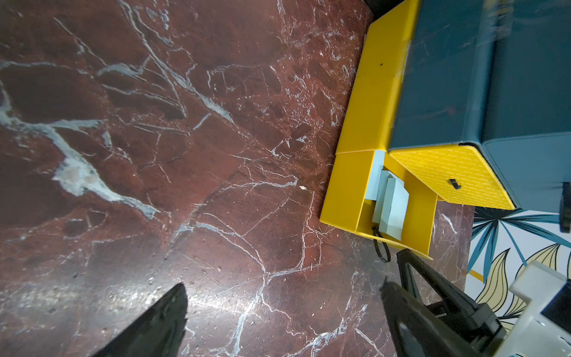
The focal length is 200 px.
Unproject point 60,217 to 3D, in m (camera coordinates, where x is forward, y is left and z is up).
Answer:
(0.137, 0.155, -0.025)

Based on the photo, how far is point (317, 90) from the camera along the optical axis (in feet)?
0.864

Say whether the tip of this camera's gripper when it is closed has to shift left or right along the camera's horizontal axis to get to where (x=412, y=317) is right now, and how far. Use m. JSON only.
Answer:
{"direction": "right", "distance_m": 0.047}

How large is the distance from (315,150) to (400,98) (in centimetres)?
10.9

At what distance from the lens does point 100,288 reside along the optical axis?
0.490ft

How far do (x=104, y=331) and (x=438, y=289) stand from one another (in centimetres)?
31.1

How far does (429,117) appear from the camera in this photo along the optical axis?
0.617 ft

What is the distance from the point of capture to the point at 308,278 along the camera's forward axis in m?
0.262

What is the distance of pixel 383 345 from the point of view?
363mm

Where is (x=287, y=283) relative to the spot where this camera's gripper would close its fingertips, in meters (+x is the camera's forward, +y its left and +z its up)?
(0.147, -0.003, -0.070)

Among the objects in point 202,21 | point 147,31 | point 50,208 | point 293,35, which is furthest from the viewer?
point 293,35

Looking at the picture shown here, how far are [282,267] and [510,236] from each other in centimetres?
77.8

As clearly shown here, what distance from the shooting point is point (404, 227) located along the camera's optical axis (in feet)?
1.122

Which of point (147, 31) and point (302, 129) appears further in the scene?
point (302, 129)

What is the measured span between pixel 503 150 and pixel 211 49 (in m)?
0.260

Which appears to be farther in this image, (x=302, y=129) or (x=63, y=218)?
(x=302, y=129)

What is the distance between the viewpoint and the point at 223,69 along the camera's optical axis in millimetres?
196

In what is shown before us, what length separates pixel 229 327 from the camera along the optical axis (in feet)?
0.670

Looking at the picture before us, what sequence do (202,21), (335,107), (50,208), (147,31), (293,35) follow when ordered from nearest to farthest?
1. (50,208)
2. (147,31)
3. (202,21)
4. (293,35)
5. (335,107)

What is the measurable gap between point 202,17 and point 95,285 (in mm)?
226

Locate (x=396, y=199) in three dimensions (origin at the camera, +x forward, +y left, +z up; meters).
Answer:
(0.297, -0.166, -0.029)

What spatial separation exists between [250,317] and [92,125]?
0.714ft

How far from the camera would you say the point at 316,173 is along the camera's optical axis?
0.266 meters

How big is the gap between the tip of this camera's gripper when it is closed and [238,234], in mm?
123

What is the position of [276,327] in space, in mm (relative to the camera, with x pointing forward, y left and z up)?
(236, 10, -165)

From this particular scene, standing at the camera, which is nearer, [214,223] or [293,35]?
[214,223]

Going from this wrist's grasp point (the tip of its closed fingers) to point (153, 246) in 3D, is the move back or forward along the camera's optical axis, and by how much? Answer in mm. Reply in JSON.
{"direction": "forward", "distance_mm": 72}
